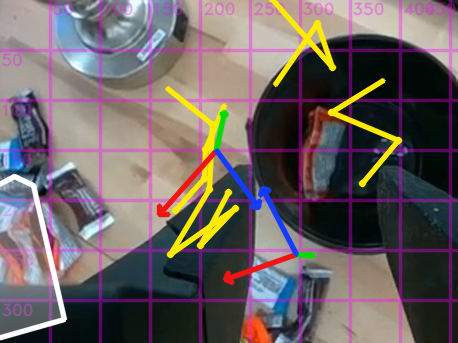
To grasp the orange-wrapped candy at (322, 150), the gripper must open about 3.2 cm.
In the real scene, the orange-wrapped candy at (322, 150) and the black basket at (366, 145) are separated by 4.2 cm, point to point.
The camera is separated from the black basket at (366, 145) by 41.5 cm.
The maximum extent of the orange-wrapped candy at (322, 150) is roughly 8.0 cm.
